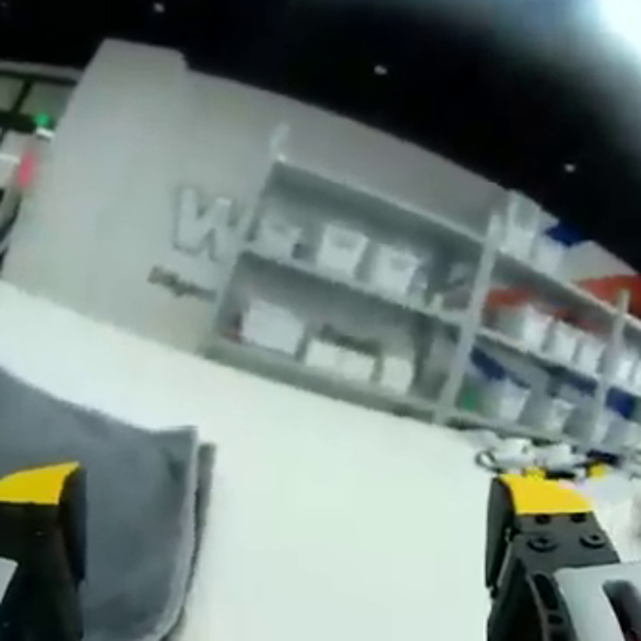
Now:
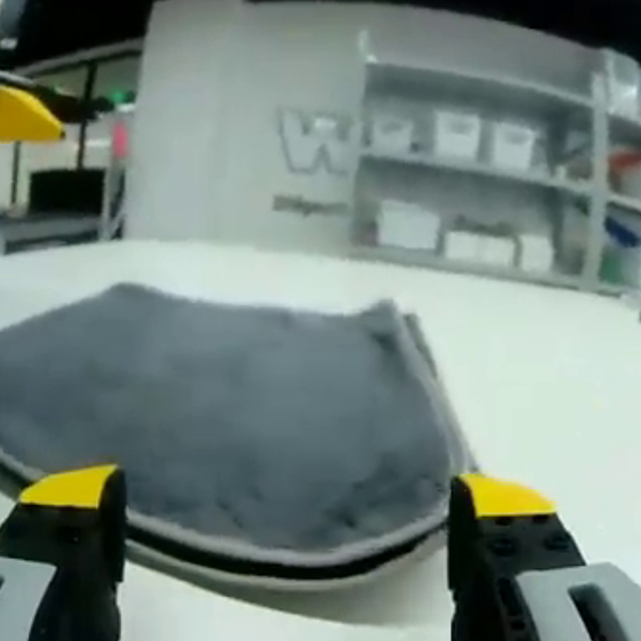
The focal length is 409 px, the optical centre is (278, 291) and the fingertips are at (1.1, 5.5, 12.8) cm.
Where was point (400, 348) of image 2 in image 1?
[184, 479]
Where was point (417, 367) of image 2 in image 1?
[189, 502]
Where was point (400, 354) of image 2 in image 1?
[182, 484]
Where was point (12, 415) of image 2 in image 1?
out of view
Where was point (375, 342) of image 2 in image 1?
[167, 467]
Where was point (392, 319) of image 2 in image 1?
[189, 448]
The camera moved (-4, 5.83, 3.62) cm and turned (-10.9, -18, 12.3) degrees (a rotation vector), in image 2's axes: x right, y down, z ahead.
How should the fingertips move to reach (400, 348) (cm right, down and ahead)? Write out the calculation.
In image 1: (184, 479)
Lens distortion: too large to triangulate
Estimated depth ≈ 31.8 cm
Right of the camera ≈ 9.8 cm
Down from the camera ≈ 4.6 cm
Offset = (right, down, depth) - fingertips = (9.8, 4.6, 31.8) - (1.1, 5.5, 12.8) = (8.7, -0.9, 19.0) cm
If I closed now, would that point be between the fingertips? no
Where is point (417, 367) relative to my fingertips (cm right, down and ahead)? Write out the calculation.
In image 1: (189, 502)
Lens distortion: too large to triangulate
Estimated depth ≈ 26.9 cm
Right of the camera ≈ 9.6 cm
Down from the camera ≈ 5.2 cm
Offset = (right, down, depth) - fingertips = (9.6, 5.2, 26.9) - (1.1, 5.5, 12.8) = (8.5, -0.3, 14.1) cm
If I closed now, would that point be between the fingertips? no
